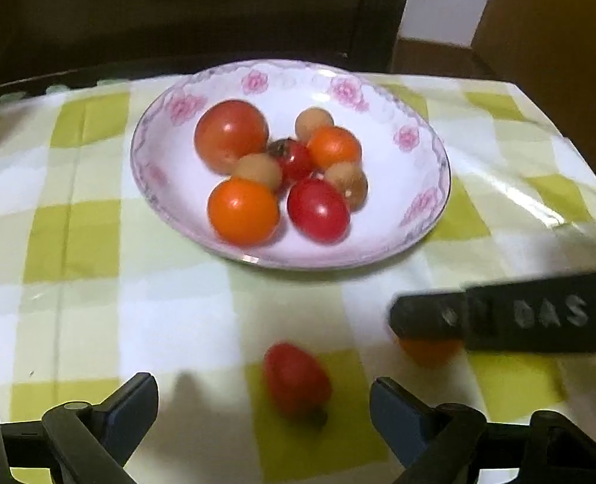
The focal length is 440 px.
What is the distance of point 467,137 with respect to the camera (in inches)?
12.70

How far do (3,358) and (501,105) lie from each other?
420 mm

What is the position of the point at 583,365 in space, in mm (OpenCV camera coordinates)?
(170, 67, 213)

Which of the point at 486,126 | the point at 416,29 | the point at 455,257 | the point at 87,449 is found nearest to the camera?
the point at 87,449

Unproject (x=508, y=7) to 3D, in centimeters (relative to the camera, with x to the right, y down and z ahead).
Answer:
(44.8, -50.3, 76.4)

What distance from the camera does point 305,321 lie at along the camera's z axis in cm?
21.5

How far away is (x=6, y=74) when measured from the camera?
1.057 feet

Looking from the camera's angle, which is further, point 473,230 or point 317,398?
point 473,230

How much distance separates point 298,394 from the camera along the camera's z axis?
172mm

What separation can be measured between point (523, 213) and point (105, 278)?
0.890 feet

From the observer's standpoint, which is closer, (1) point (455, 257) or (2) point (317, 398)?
(2) point (317, 398)

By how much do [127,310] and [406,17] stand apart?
0.87m

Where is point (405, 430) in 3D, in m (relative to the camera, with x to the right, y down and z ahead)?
(0.030, 0.051, 0.110)

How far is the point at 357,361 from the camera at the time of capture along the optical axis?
0.20 metres

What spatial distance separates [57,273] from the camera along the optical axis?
0.691ft

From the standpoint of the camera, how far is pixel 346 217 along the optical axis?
227 mm

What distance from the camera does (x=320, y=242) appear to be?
22.9cm

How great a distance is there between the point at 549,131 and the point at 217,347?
333mm

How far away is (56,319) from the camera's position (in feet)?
0.64

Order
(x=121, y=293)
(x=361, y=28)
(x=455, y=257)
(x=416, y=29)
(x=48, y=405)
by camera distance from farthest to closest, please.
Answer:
(x=416, y=29) → (x=361, y=28) → (x=455, y=257) → (x=121, y=293) → (x=48, y=405)

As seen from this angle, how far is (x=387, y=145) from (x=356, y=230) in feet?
0.26

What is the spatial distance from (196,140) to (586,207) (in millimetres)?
290

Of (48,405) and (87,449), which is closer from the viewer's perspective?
(87,449)
